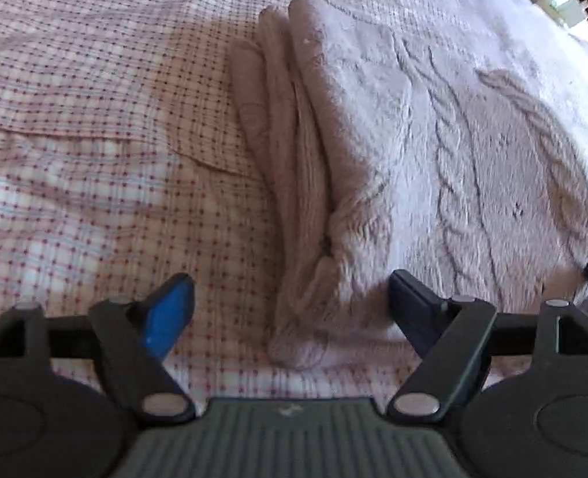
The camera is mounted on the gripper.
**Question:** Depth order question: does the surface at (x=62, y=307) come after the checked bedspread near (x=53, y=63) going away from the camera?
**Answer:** No.

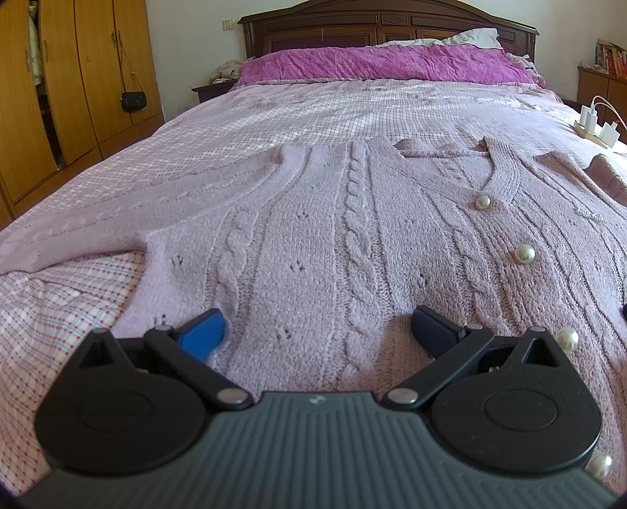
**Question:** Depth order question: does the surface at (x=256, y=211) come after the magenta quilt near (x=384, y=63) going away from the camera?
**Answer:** No.

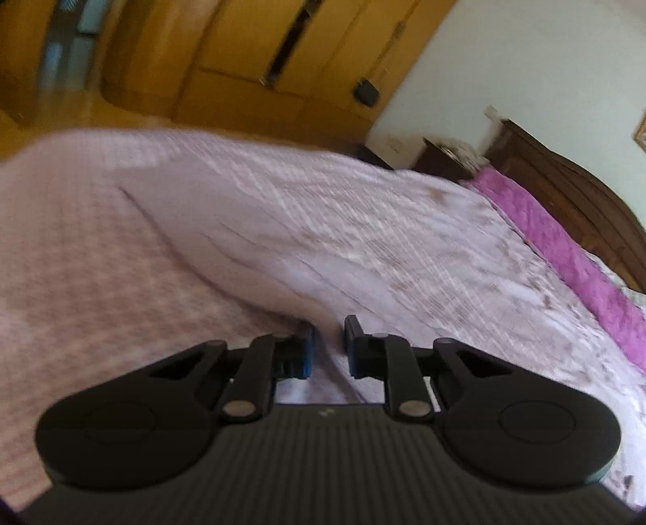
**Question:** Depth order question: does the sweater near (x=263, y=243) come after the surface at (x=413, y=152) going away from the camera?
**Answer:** No.

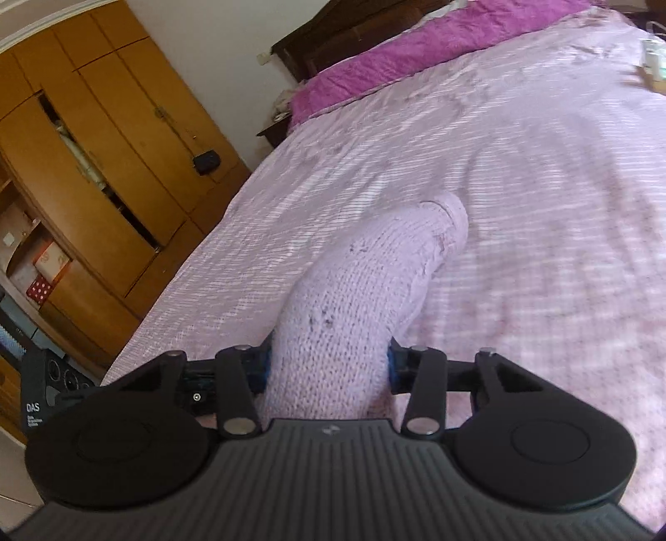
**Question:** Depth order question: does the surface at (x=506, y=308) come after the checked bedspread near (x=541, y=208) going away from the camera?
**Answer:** No.

